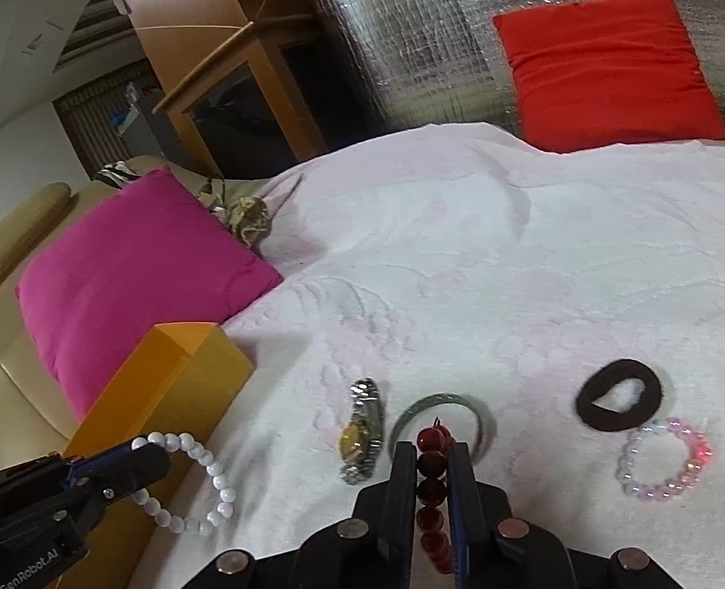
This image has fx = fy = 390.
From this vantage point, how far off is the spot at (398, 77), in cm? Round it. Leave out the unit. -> 91
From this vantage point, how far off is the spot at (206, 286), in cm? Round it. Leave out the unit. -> 52
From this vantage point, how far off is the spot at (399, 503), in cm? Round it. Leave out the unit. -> 8
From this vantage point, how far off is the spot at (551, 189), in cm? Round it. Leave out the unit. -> 40
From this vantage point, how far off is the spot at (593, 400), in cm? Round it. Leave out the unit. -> 18
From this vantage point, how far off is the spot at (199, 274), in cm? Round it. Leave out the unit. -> 53
